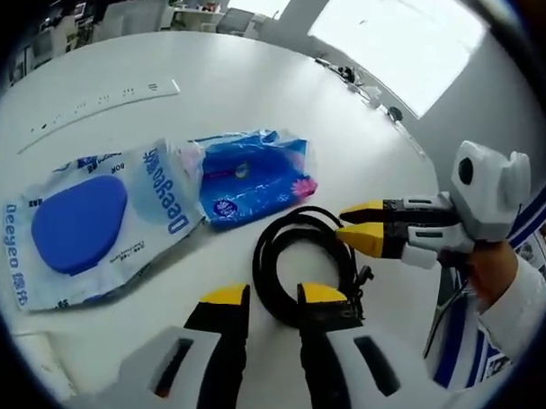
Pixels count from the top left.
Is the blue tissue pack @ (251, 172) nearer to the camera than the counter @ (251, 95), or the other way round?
The blue tissue pack.
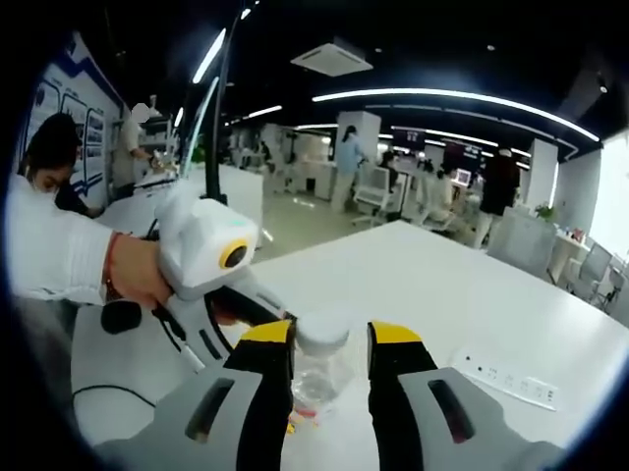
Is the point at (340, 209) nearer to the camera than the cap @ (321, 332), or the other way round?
The cap @ (321, 332).
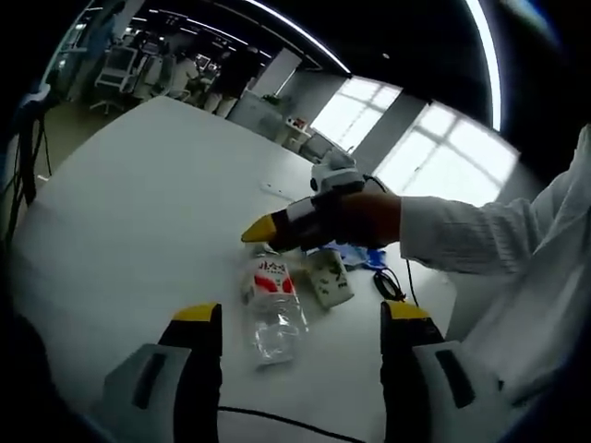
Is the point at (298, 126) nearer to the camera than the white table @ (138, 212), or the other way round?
The white table @ (138, 212).
